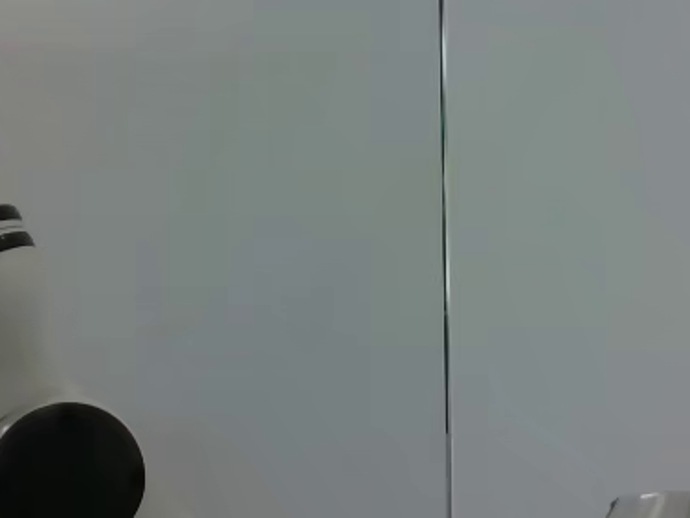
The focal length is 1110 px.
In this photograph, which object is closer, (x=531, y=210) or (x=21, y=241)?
(x=21, y=241)

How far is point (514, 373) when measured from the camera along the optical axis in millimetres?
863

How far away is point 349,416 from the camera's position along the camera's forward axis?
2.763 feet

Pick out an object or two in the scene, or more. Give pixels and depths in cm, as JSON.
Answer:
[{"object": "grey panelled wall", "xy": [610, 184], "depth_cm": 89.0}]

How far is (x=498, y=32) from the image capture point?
911 mm

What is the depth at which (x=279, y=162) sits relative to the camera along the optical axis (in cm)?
87.8

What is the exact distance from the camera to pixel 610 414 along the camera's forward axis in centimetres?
86.1

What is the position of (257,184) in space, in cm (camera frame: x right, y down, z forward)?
(-6.8, -5.8, 87.2)

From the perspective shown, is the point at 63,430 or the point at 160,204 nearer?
the point at 63,430

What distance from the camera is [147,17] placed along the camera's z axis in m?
0.89

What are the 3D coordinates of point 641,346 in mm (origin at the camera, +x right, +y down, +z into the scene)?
(234, 69, 870)

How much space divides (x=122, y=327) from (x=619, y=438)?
39.0 centimetres

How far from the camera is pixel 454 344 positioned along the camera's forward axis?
2.836ft

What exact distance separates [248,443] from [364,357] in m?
0.11

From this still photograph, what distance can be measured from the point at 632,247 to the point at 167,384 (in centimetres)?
37.9

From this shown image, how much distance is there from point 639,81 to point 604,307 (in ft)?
0.62

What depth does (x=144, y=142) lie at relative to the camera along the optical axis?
0.87 m
